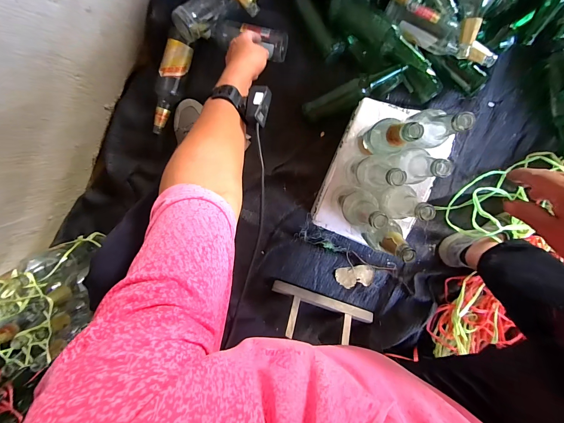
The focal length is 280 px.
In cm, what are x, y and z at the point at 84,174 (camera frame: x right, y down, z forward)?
(-52.3, -9.9, 75.4)

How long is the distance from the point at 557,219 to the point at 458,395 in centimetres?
30.8

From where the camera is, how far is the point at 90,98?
637 mm

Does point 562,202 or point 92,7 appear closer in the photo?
point 562,202

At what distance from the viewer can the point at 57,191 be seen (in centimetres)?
69.6

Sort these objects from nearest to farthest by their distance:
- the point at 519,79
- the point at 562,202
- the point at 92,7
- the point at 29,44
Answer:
the point at 562,202 < the point at 29,44 < the point at 92,7 < the point at 519,79

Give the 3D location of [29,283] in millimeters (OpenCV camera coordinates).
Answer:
(-519, 147, 590)

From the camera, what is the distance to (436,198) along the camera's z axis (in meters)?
0.770

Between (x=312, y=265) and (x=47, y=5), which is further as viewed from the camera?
(x=312, y=265)

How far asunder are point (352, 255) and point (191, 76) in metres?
0.647

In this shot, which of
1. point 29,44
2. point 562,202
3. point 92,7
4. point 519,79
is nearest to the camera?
point 562,202

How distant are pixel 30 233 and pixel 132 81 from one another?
441 mm

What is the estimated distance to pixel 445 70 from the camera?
692mm

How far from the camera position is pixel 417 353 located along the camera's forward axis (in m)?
0.813

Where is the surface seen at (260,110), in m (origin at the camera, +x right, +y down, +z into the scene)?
(-0.032, -0.153, 0.424)

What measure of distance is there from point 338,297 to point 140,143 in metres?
0.692

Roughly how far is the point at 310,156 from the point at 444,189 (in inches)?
14.85

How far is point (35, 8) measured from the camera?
0.450 m

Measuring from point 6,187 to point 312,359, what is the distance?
2.156ft

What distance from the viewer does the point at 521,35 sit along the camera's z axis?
0.616 metres

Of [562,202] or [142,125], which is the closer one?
[562,202]

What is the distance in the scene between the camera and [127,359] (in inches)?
6.93

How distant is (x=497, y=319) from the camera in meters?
0.759
